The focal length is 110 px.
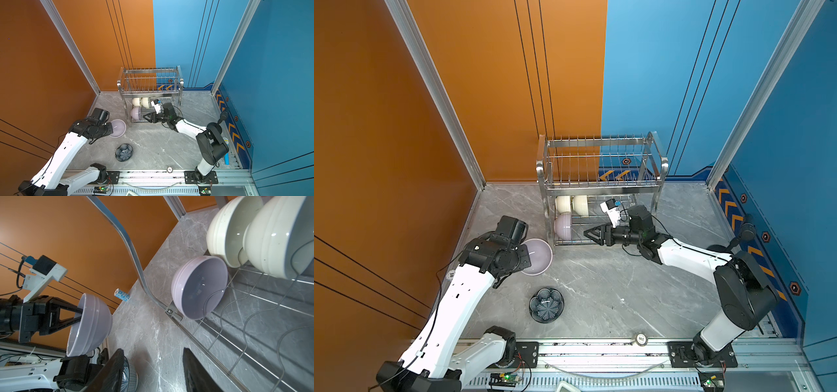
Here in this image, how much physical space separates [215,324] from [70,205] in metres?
0.641

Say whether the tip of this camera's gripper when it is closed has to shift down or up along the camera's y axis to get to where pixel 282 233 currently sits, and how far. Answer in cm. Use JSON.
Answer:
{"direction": "up", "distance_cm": 11.2}

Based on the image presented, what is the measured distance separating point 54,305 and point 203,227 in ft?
1.697

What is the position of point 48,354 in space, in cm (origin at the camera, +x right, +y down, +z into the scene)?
(-55.5, 31.1, 58.0)

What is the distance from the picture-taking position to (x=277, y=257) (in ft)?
0.439

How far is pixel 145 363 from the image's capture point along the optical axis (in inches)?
12.67

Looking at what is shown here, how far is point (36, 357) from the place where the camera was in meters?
0.554

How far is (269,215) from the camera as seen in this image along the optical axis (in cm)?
13.3

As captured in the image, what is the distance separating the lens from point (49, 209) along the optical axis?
0.419 meters

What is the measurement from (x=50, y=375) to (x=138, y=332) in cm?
27.1

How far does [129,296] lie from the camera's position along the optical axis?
587 mm

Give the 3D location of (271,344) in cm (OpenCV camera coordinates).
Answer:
(18.8, 7.8, 17.5)

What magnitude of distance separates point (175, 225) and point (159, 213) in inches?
4.69

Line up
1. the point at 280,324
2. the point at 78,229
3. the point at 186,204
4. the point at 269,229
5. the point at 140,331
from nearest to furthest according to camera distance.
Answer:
the point at 269,229 < the point at 280,324 < the point at 140,331 < the point at 78,229 < the point at 186,204

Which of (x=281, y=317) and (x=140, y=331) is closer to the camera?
(x=281, y=317)

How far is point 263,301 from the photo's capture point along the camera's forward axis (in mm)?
205

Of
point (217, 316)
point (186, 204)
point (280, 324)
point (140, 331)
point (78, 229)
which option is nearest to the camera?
point (280, 324)

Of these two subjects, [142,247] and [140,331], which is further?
[142,247]

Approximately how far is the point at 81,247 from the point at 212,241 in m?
0.542

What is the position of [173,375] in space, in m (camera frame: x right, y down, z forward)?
(0.046, 0.180, 0.254)

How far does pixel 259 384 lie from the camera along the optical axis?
6.49 inches

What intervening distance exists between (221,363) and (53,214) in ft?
2.282

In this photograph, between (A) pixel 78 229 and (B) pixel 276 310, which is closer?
(B) pixel 276 310

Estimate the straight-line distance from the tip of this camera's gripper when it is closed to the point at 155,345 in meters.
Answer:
0.252

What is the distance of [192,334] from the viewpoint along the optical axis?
26.5cm

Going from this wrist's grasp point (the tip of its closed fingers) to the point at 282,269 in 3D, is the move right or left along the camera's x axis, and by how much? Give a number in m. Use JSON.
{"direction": "right", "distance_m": 0.162}

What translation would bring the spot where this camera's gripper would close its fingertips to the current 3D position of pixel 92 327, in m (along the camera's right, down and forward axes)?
(-0.110, 0.010, 0.103)
